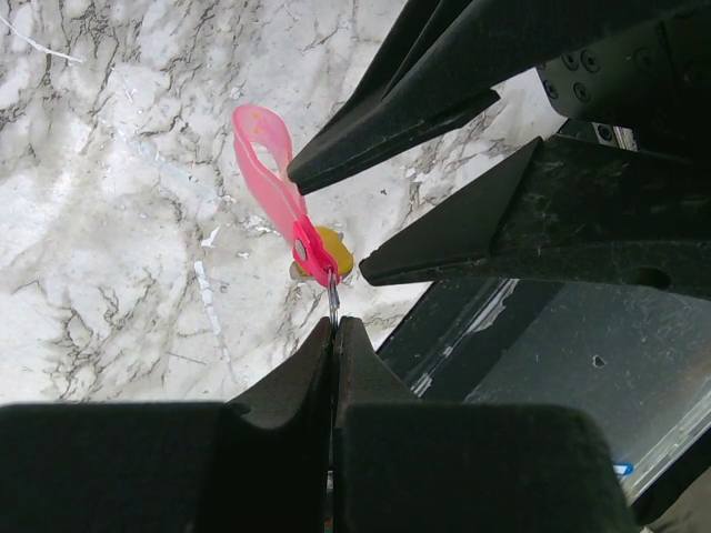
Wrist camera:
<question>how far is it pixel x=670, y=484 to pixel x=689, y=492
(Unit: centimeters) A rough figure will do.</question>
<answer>4</answer>
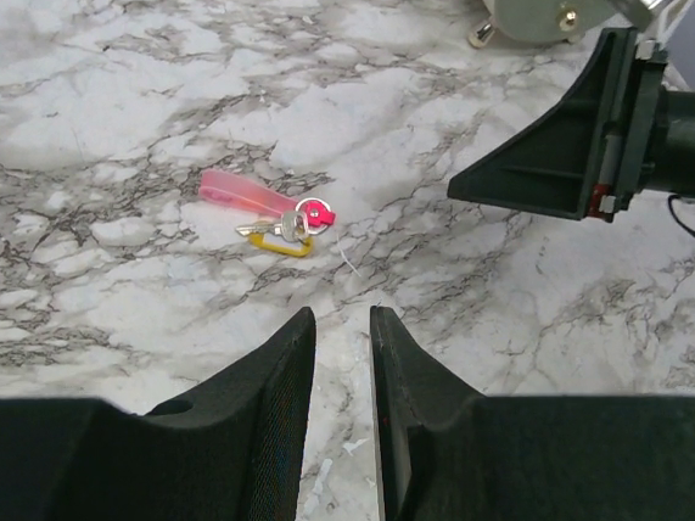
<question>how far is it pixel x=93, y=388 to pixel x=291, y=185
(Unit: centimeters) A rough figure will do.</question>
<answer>20</answer>
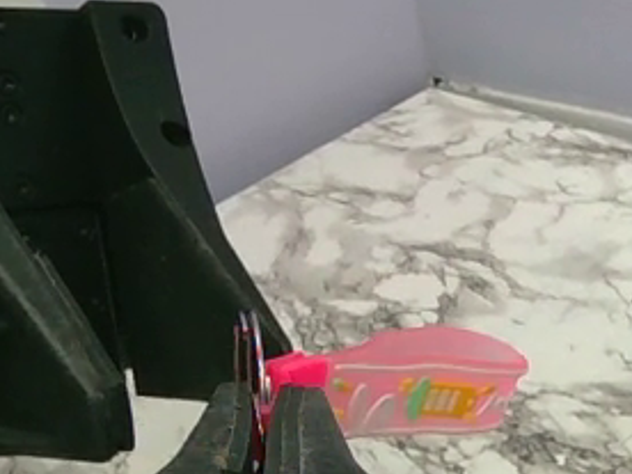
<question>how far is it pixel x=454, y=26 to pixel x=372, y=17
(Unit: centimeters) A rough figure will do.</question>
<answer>9</answer>
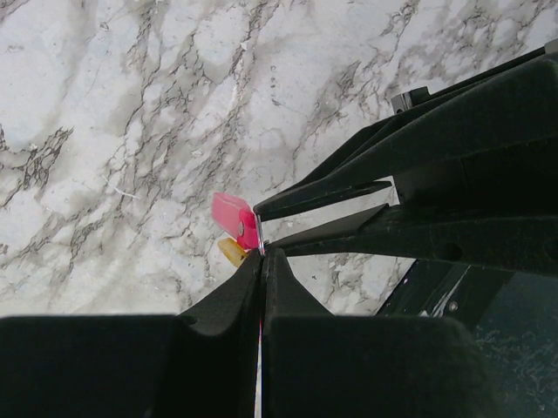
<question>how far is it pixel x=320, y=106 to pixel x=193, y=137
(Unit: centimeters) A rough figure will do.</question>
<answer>14</answer>
